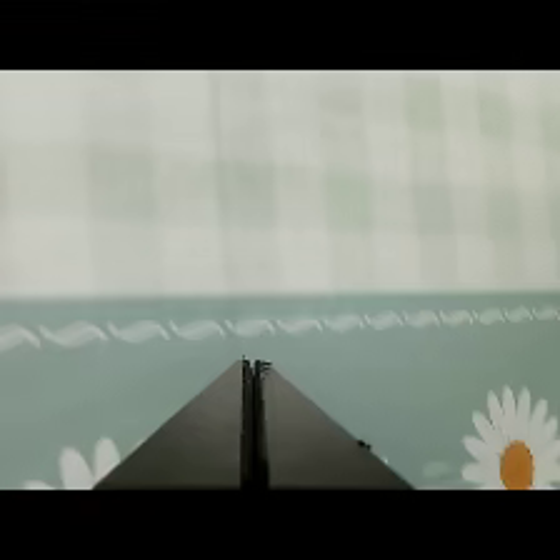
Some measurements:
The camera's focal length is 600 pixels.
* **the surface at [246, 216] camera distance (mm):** 370
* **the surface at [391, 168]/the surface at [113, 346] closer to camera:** surface at [113, 346]
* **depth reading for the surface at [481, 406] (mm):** 456
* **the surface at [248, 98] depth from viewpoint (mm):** 377
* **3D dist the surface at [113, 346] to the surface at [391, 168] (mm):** 235
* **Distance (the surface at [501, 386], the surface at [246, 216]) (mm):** 251
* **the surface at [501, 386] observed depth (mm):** 469
